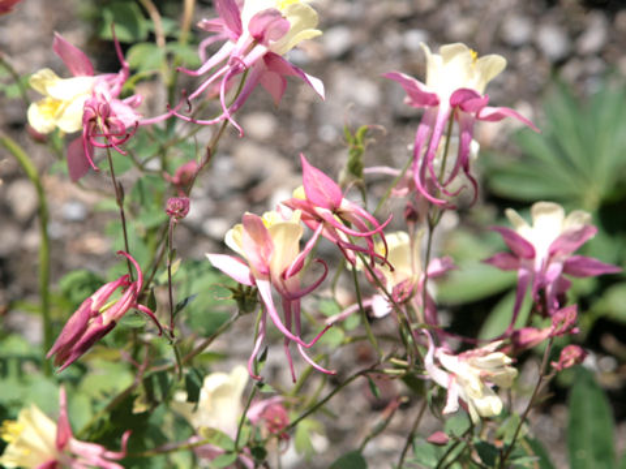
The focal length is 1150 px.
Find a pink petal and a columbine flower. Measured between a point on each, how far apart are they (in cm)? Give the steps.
Pink petal: pixel (504, 113), depth ≈ 49.0 cm
Columbine flower: pixel (271, 274), depth ≈ 45.2 cm
Offset across the image ≈ 11.8 cm
Depth offset = 49.0 − 45.2 = 3.8 cm
Total distance = √(offset across the image² + depth offset²) = √(11.8² + 3.8²) = 12.4 cm
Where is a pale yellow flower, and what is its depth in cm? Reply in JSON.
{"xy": [459, 69], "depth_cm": 50.1}
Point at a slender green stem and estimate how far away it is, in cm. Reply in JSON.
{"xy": [121, 210], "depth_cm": 48.7}
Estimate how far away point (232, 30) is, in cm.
46.7
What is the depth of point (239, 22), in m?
0.465
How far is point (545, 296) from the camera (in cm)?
52.8
